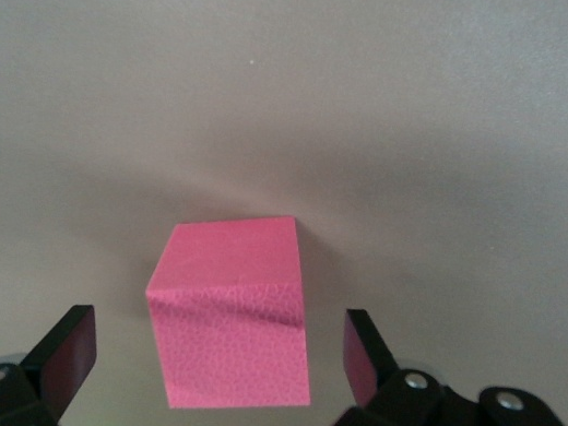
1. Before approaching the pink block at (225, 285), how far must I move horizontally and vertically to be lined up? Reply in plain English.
The lateral and vertical move bringing the gripper in line with the pink block at (225, 285) is 0.2 centimetres right and 1.8 centimetres up.
